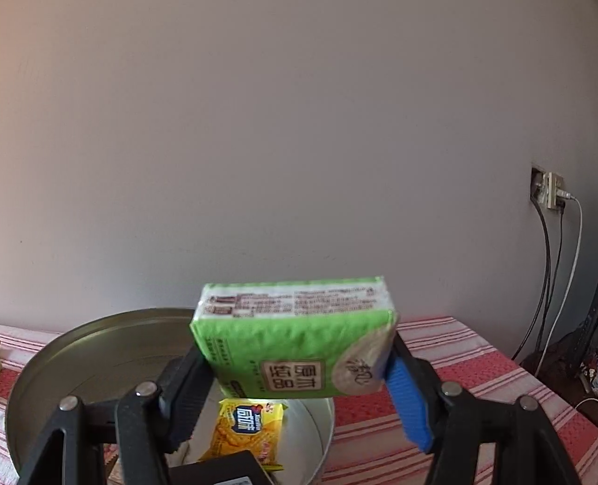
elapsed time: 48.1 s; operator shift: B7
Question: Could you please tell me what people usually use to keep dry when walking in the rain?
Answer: An umbrella or raincoat

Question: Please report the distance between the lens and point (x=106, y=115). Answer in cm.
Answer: 26.0 cm.

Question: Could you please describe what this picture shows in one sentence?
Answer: A black two-fingered gripper holds a green and white pack above a table with a red and white striped cloth, where a round metal tray holds a yellow packet and other items, with a plain grey wall behind.

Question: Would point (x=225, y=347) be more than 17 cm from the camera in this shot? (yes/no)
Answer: No.

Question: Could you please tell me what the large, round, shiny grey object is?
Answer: A metal tray

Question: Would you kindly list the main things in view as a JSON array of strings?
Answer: ["green and white pack", "black gripper", "round metal tray", "yellow packet", "striped tablecloth", "wall", "wall socket", "cables"]

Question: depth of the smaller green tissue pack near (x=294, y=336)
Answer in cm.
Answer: 8.3 cm.

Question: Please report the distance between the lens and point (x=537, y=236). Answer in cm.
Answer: 46.7 cm.

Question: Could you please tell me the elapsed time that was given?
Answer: 48.1 s

